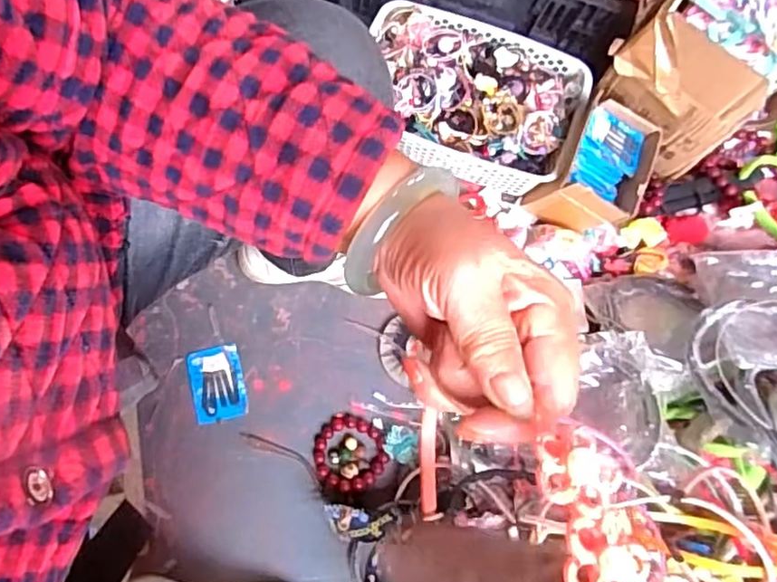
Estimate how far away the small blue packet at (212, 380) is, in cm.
76.8
